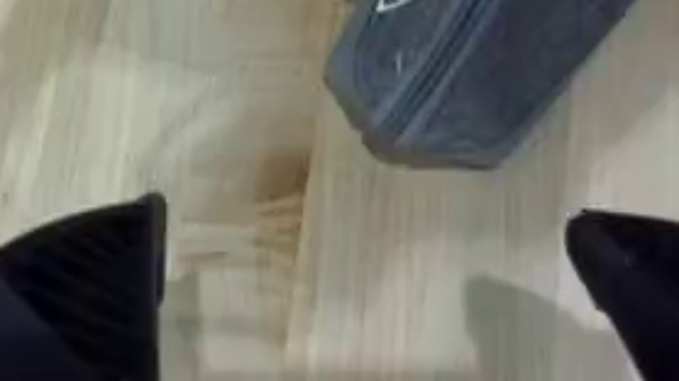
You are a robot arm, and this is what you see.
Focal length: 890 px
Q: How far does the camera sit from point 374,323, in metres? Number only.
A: 0.329
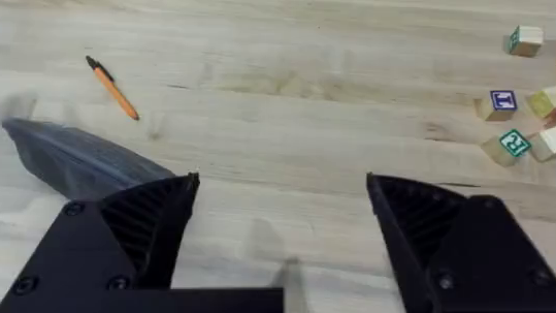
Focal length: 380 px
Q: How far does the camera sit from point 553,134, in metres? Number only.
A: 0.452
